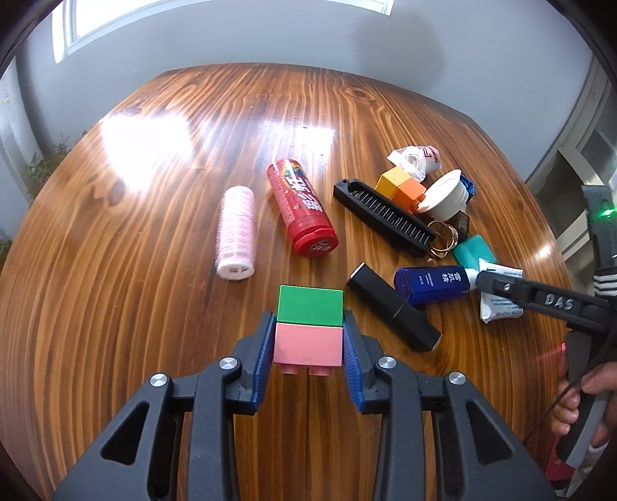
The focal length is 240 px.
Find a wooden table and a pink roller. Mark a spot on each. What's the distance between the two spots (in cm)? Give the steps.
Wooden table: at (135, 308), depth ≈ 14.4 cm
Pink roller: at (236, 239), depth ≈ 15.7 cm
Difference in the image plane ≈ 9.8 cm
Depth difference = 15.7 − 14.4 = 1.3 cm
Total distance = √(difference in the image plane² + depth difference²) = √(9.8² + 1.3²) = 9.9 cm
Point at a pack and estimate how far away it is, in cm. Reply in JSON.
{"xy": [498, 308], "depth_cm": 16.0}
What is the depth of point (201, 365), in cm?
13.5
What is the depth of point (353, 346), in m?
0.087
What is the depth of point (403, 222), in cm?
19.8
